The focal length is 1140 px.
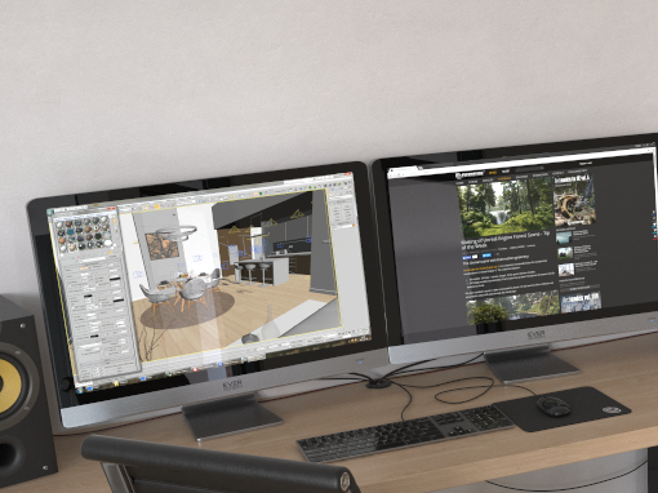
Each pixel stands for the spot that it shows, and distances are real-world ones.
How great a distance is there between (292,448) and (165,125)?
74 centimetres

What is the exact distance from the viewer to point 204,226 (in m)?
2.41

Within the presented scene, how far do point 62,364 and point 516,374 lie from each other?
3.34ft

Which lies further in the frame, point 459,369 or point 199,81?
point 459,369

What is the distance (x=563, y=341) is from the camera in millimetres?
2842

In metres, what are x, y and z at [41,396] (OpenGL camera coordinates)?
(-0.56, -0.29, -2.27)

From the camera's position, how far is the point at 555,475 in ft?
9.53

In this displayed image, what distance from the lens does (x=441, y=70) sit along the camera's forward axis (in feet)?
8.66

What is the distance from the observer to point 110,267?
235 cm

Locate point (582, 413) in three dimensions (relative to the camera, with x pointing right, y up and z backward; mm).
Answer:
(534, -351, -2364)

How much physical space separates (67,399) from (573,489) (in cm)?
135

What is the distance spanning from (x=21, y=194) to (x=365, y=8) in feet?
2.75

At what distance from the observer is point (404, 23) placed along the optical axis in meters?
2.60

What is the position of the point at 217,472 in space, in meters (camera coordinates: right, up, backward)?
(-0.16, -0.33, -1.65)

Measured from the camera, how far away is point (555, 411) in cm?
235

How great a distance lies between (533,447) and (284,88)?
95 cm

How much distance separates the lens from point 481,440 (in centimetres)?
227

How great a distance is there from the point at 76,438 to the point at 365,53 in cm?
105

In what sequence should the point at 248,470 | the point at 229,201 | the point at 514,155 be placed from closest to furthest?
the point at 248,470 < the point at 229,201 < the point at 514,155

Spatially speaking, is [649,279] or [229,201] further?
[649,279]

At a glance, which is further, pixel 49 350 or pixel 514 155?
pixel 514 155

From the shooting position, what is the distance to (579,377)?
8.55ft

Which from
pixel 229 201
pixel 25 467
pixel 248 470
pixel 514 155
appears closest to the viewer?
pixel 248 470
